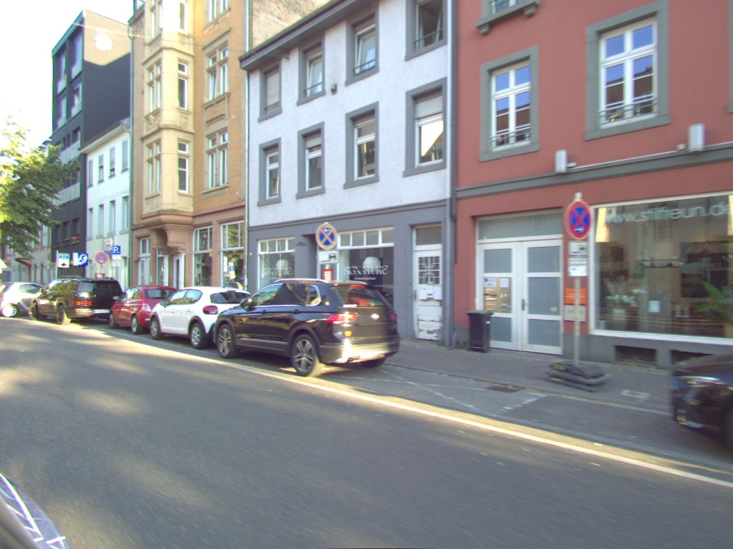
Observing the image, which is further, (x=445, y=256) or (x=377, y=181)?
(x=377, y=181)

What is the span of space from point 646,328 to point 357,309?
235 inches

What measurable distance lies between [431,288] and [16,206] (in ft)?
79.2

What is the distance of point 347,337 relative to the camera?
24.6ft

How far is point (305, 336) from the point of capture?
25.3 feet

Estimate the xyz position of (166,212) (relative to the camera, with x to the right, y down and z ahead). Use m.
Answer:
(-8.62, -2.58, 19.99)

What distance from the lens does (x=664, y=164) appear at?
7.96 metres

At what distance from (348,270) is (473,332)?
17.9ft

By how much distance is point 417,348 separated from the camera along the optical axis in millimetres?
10795

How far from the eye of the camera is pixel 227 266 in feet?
64.1

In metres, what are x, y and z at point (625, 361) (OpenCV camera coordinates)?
(4.85, 1.58, 8.40)

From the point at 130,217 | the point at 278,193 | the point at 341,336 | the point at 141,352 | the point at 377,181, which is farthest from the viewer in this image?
the point at 130,217

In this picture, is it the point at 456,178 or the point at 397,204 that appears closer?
the point at 456,178

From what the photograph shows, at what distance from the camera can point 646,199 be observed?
27.1 feet

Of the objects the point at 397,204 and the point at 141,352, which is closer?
the point at 141,352

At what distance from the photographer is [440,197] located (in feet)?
37.3

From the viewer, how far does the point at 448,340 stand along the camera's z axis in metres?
11.0

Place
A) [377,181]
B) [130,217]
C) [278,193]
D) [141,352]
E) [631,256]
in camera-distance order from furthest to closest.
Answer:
[130,217] → [278,193] → [377,181] → [631,256] → [141,352]

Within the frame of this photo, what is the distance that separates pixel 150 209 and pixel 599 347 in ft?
63.2

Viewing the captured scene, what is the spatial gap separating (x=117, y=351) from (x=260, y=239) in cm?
719

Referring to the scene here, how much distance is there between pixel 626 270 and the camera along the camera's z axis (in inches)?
424

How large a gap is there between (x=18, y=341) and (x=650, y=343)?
14596 millimetres

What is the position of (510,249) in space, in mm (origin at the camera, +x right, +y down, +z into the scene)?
(3319, -561, 10397)
